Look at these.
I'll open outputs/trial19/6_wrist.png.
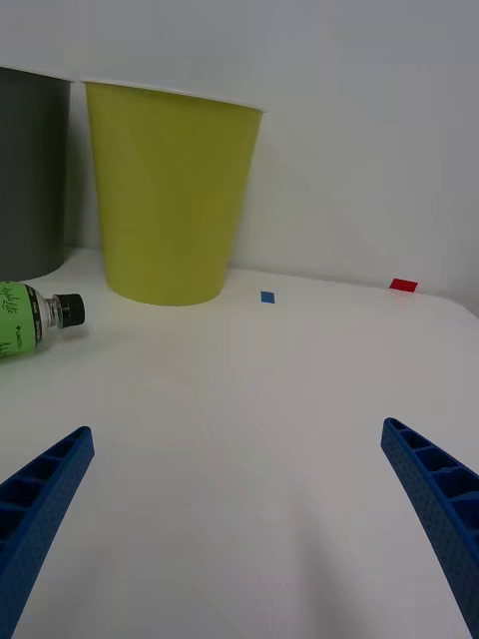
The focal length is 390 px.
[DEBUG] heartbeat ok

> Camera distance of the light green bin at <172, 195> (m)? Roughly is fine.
Approximately 0.41 metres.
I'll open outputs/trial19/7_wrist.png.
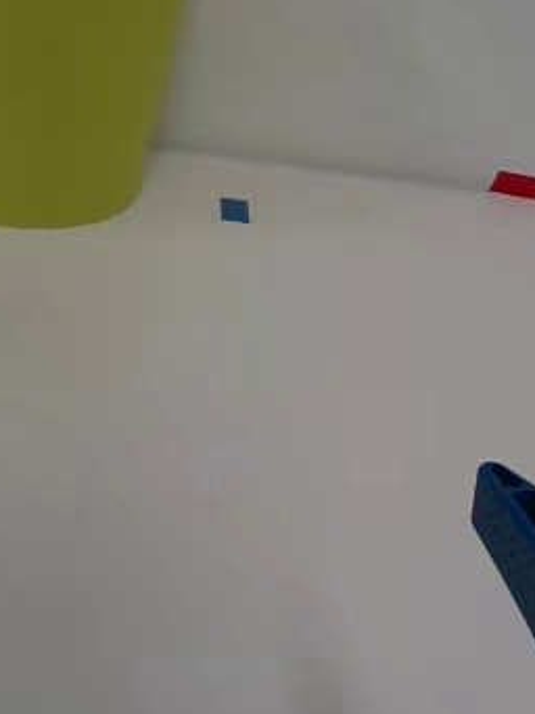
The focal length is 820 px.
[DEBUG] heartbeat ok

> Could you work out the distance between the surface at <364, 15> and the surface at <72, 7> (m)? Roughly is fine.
Estimated: 0.26 metres.
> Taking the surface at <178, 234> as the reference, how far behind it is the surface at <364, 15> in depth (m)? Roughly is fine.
The surface at <364, 15> sits 0.08 metres further back.
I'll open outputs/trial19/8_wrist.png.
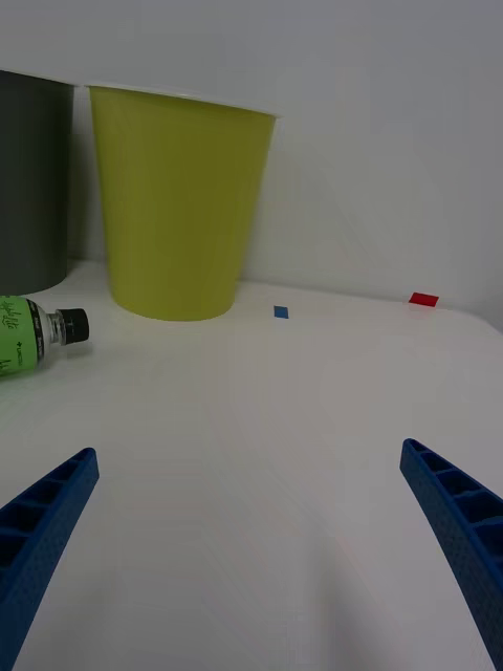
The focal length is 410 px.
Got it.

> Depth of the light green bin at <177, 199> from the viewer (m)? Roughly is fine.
It's 0.41 metres away.
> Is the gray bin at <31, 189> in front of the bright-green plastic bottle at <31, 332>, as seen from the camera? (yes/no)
no
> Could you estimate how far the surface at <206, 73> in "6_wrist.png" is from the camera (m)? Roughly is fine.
0.50 metres or so.
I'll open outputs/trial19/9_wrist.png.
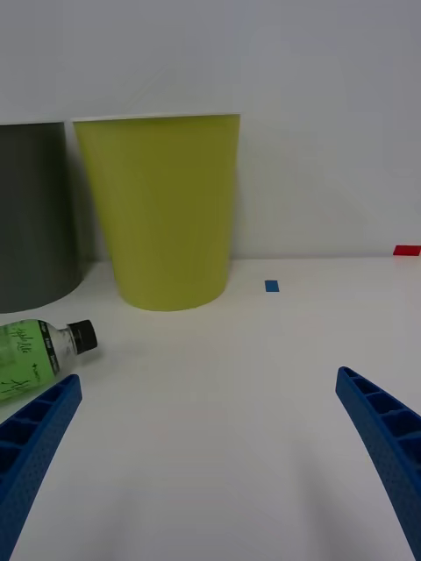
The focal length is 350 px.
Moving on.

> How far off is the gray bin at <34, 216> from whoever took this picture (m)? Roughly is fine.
I'd say 0.42 metres.
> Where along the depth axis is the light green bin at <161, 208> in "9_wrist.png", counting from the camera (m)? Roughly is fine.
Maybe 0.37 metres.
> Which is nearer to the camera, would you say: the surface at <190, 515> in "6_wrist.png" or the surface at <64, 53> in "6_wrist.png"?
The nearer one is the surface at <190, 515> in "6_wrist.png".
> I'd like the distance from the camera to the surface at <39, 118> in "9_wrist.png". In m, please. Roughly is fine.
0.49 metres, roughly.
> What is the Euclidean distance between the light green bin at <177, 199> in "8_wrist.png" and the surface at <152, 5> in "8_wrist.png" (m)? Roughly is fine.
That's roughly 0.25 metres.
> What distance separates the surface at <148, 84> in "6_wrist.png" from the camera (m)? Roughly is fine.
Roughly 0.51 metres from the viewpoint.
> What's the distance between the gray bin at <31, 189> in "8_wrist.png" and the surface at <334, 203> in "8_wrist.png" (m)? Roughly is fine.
Around 0.39 metres.
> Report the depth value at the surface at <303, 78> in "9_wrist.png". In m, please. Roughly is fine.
Its depth is about 0.46 metres.
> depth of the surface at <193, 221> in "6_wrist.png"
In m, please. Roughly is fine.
Its depth is about 0.43 metres.
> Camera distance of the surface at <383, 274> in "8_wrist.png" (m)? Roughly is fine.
The depth is 0.64 metres.
